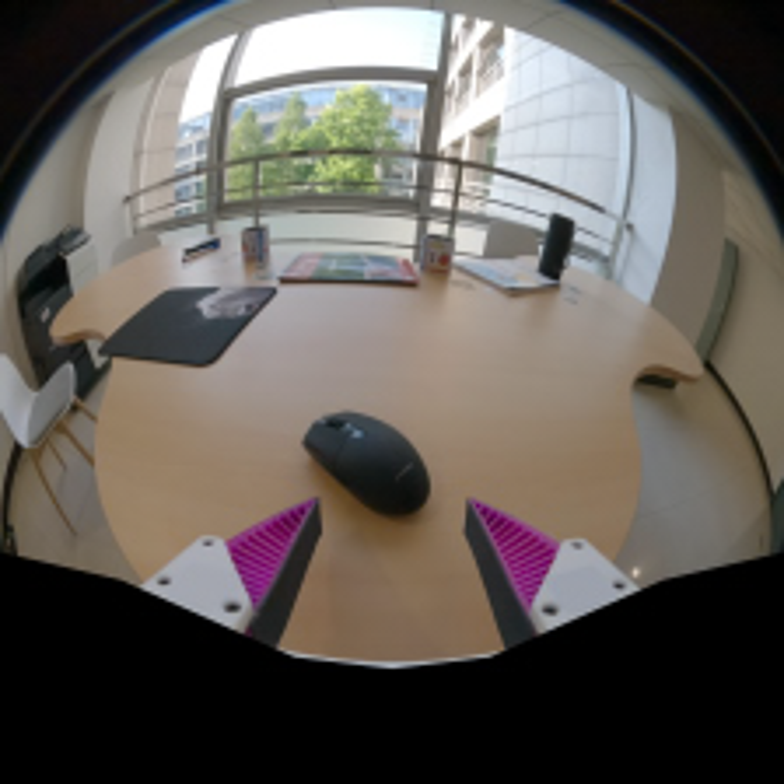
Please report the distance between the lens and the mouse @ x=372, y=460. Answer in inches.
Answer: approximately 8.3 in
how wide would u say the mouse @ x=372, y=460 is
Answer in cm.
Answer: approximately 5.1 cm
